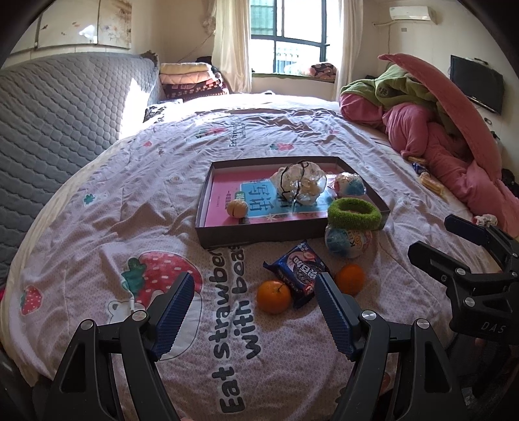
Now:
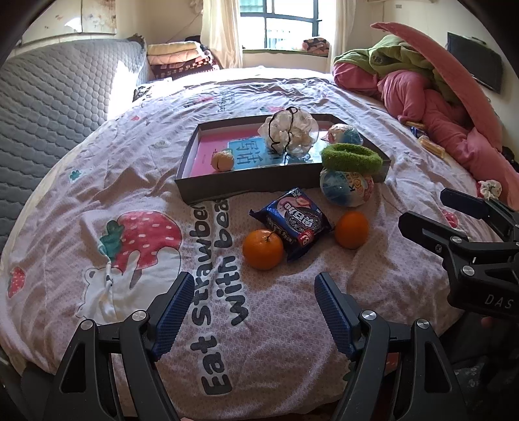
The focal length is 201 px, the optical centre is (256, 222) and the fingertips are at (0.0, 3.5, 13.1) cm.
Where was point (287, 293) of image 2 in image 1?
[293, 334]
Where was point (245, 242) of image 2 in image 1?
[258, 290]
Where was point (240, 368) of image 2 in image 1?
[252, 392]
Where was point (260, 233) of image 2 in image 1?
[272, 283]
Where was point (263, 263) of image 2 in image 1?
[273, 308]
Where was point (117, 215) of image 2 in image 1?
[138, 253]
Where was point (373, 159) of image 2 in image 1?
[373, 217]
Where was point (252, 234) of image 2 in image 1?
[265, 285]
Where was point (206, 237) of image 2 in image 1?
[224, 283]
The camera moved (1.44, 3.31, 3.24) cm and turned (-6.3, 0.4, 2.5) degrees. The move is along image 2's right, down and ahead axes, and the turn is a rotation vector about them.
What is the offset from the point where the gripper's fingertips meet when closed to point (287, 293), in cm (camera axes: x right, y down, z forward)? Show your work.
Match in image 1: (293, 334)
Lens distortion: too large to triangulate
Depth: about 16.0 cm
Right of the camera: about 2.6 cm
Down from the camera: about 6.0 cm
Offset = (right, down, depth) - fingertips = (2.6, 6.0, 16.0) - (0.0, 3.5, 13.1) = (2.6, 2.5, 2.9) cm
Between the fingers? no
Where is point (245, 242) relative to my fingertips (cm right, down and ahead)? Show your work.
Match in image 1: (258, 290)
Lens distortion: too large to triangulate
Depth: about 18.4 cm
Right of the camera = (x - centre x) * depth / focal length = (245 - 256) * 18.4 / 201 = -1.0 cm
Down from the camera = (y - centre y) * depth / focal length = (242 - 222) * 18.4 / 201 = 1.8 cm
Offset = (right, down, depth) - fingertips = (-1.0, 1.8, 18.4) - (0.0, 3.5, 13.1) = (-1.0, -1.7, 5.3) cm
Between the fingers? no
